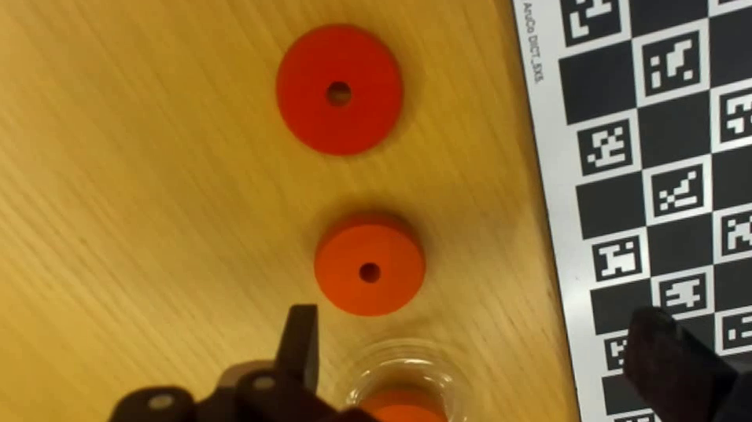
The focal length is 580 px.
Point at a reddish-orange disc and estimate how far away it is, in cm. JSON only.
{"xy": [337, 78], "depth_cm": 16.2}
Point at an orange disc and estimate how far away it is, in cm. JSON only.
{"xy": [368, 257], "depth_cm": 18.7}
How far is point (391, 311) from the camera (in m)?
0.20
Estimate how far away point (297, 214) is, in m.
0.19
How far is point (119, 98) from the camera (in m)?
0.17
